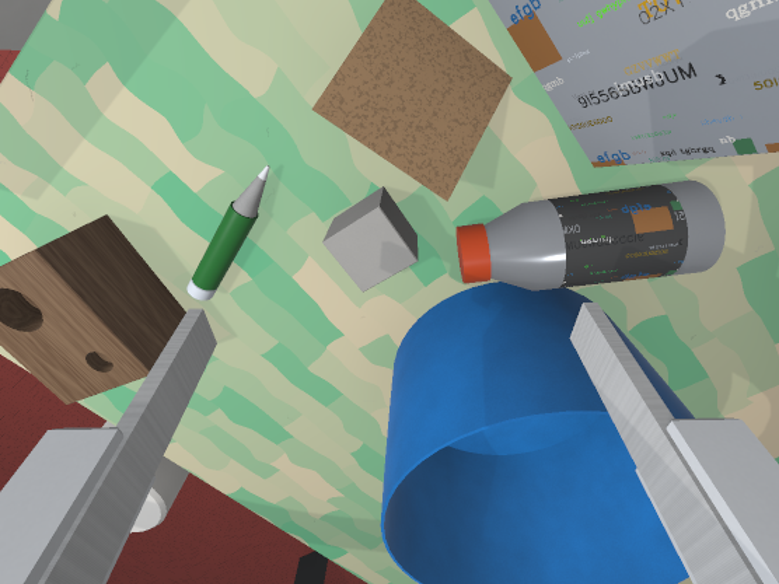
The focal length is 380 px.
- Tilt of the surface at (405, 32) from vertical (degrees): 52
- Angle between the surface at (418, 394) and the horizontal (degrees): 89
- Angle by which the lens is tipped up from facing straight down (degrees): 32
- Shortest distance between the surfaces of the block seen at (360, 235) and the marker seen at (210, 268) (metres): 0.04
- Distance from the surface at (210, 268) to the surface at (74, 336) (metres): 0.08
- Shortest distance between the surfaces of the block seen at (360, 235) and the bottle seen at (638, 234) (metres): 0.02
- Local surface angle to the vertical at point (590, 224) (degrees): 46
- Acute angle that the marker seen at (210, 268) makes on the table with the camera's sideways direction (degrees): 55
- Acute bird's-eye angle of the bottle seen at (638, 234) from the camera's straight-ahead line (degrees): 76
